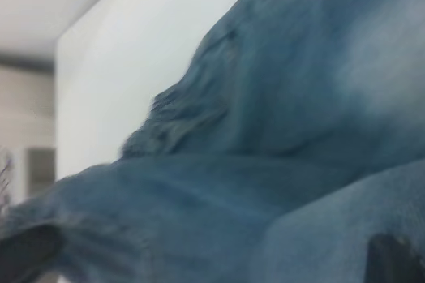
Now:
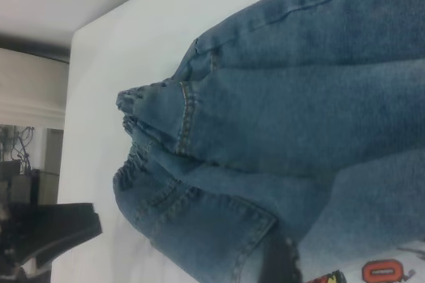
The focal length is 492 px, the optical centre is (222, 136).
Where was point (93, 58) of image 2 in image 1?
[81, 56]
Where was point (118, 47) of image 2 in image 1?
[108, 34]
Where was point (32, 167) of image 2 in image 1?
[15, 206]
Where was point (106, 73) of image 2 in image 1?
[97, 64]
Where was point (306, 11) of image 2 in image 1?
out of view
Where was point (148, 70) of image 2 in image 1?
[145, 40]
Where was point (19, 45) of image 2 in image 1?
out of view
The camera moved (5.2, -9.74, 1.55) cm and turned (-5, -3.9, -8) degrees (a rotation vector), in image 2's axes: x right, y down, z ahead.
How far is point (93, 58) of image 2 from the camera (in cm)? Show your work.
In image 1: (81, 56)
Lens distortion: small
With the camera's turn undone = (81, 56) rotated by (5, 3.9, 8) degrees = (130, -4)
Parallax in y = -4 - 58 = -62 px
Pixels from centre = -4 - 136 = -140 px
Depth = (focal length · move down - pixels from centre · move ahead) / parallax = (492 · (-9.74) - (-140) · 1.55) / (-62) = (-4792.08 - (-217)) / (-62) = -4575.08 / (-62) = 73.8 cm
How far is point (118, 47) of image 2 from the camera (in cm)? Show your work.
In image 1: (108, 34)
Lens distortion: small
With the camera's turn undone = (108, 34) rotated by (5, 3.9, 8) degrees = (159, -23)
Parallax in y = -23 - 47 = -70 px
Pixels from centre = -23 - 136 = -159 px
Depth = (focal length · move down - pixels from centre · move ahead) / parallax = (492 · (-9.74) - (-159) · 1.55) / (-70) = (-4792.08 - (-246.45)) / (-70) = -4545.63 / (-70) = 64.9 cm
